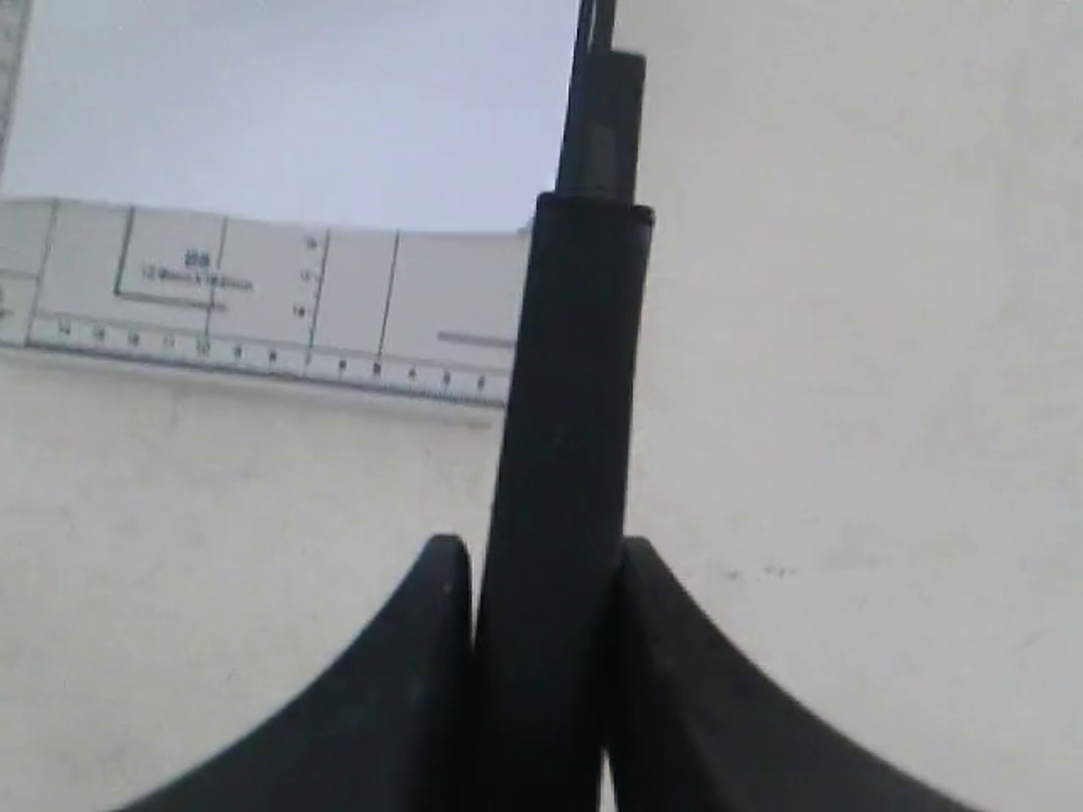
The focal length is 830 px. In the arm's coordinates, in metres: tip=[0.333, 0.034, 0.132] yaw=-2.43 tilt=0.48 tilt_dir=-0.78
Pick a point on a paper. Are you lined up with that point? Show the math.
Paper: pixel (390, 114)
Spot straight below the gripper: (545, 527)
Offset right in the picture ≈ -0.047 m
Offset up in the picture ≈ 0.120 m
Picture right, in the arm's axes = (cos(yaw), sin(yaw)) = (cos(-2.43), sin(-2.43)) = (-0.757, -0.653)
Picture up, in the arm's axes = (-sin(yaw), cos(yaw)) = (0.653, -0.757)
Move = offset right * picture right + offset up * picture up = -0.047 * (-0.757, -0.653) + 0.120 * (0.653, -0.757) = (0.114, -0.060) m
Target = tip + move = (0.333, 0.034) + (0.114, -0.060) = (0.447, -0.026) m
Length of the move = sqrt(0.114^2 + (-0.060)^2) = 0.129 m
Lined up (within 0.02 m)? 0.129 >= 0.02, so no
